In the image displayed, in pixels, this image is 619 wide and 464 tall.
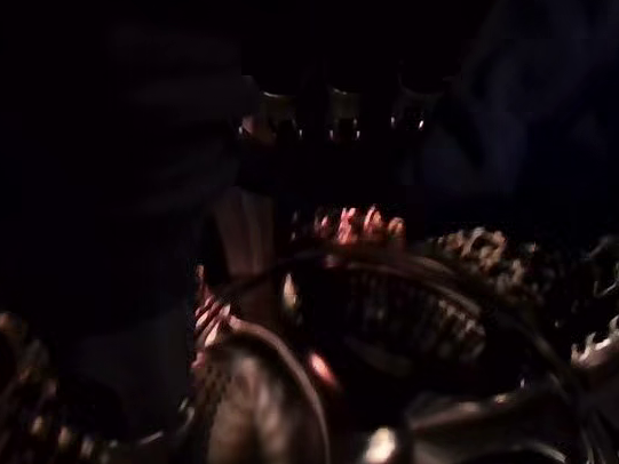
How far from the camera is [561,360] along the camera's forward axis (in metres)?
0.101

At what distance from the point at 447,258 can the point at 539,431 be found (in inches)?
2.33

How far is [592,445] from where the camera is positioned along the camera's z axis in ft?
0.315

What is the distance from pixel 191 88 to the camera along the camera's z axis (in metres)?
0.056

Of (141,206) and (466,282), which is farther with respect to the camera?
(466,282)

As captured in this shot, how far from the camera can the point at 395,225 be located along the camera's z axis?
0.403ft

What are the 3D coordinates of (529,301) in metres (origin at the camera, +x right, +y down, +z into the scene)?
(0.069, 0.022, 0.115)

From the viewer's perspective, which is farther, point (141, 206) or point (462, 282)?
point (462, 282)

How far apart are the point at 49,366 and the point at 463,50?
3.97 inches

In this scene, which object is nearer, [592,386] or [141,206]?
[141,206]

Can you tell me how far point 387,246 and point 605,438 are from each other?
0.079 m

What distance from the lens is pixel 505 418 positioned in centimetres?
12.2

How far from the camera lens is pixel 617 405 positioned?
0.302ft

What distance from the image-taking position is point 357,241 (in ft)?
0.326

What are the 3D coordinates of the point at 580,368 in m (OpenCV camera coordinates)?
(0.070, 0.035, 0.094)

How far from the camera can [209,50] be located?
5.6 centimetres

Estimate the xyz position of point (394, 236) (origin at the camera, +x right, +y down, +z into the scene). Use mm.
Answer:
(29, 2, 126)

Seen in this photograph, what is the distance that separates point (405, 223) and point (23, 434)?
0.364ft

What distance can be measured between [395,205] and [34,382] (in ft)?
0.339

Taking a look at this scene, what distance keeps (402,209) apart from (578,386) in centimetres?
6.9

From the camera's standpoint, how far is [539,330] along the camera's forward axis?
10.8cm
